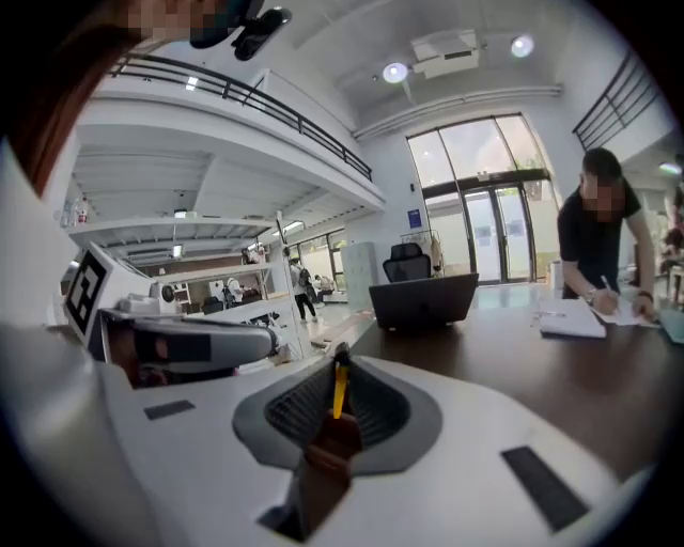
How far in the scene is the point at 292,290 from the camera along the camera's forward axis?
1628mm

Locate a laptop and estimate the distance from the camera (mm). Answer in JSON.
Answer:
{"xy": [423, 300], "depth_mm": 422}

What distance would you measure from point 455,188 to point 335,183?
3065mm

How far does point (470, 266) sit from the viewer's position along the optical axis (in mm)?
3253

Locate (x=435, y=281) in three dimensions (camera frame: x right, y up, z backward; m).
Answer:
(0.230, -0.017, -0.372)

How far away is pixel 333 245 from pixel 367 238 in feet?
4.485

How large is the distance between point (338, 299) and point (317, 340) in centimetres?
266.7

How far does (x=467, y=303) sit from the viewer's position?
1.313ft

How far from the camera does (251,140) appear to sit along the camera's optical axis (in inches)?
47.26

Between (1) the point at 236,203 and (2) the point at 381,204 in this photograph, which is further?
(2) the point at 381,204

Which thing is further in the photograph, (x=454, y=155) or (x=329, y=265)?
(x=329, y=265)

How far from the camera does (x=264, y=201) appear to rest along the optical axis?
2846 mm

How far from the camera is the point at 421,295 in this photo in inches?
16.09

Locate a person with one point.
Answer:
(604, 240)

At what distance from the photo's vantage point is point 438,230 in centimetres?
357.1

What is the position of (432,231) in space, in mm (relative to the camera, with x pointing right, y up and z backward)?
(2050, 1008, -3386)

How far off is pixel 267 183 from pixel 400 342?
2.879 metres

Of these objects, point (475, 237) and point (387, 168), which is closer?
point (475, 237)

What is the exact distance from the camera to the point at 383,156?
3746 mm
